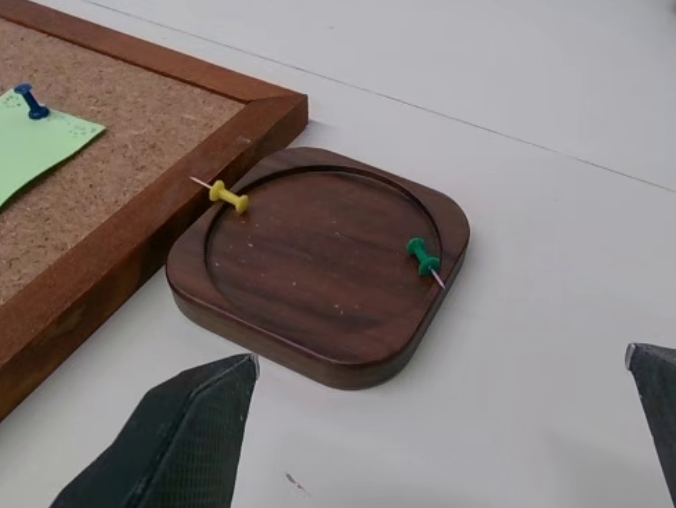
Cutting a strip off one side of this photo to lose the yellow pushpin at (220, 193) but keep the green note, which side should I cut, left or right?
right
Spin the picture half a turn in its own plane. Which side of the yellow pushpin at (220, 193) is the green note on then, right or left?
right
